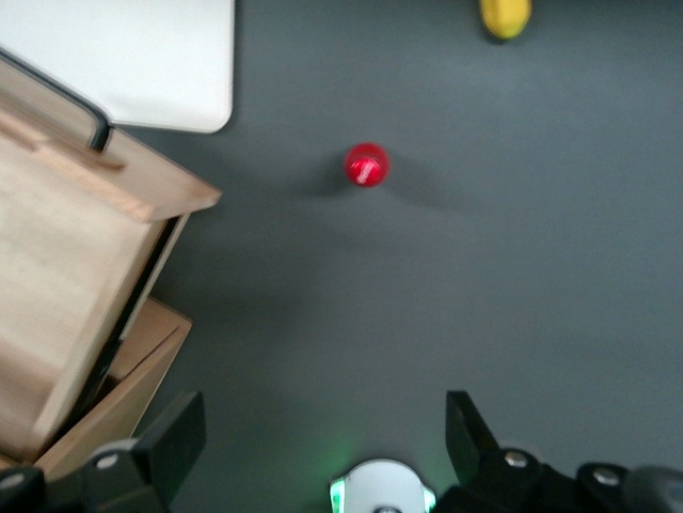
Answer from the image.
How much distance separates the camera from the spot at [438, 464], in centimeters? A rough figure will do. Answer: 71 cm, roughly.
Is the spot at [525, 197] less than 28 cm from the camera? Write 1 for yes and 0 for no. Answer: 0
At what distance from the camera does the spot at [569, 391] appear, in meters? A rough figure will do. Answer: The depth is 0.67 m.
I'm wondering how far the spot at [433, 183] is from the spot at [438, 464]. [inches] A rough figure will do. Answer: Just about 19 in.
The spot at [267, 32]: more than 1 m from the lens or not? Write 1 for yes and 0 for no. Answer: 0
